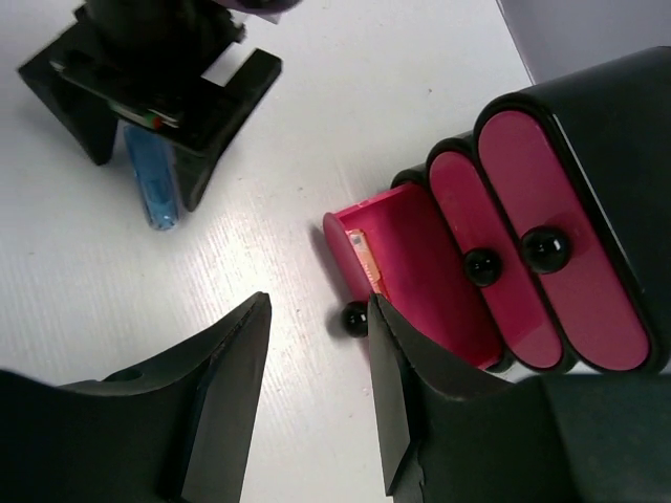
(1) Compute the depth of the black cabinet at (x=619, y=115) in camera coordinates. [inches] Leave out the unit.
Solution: 10.2
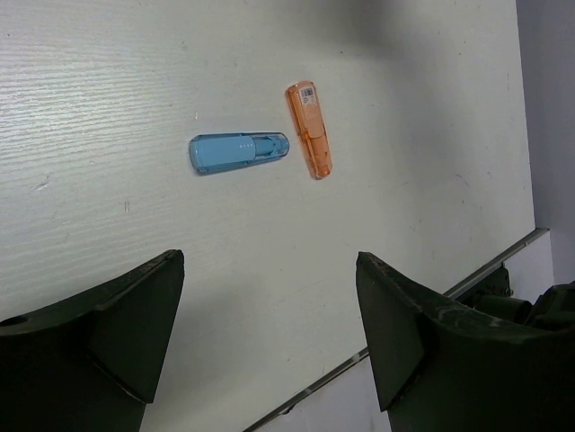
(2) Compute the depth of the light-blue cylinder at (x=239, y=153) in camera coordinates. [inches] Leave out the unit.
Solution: 10.6
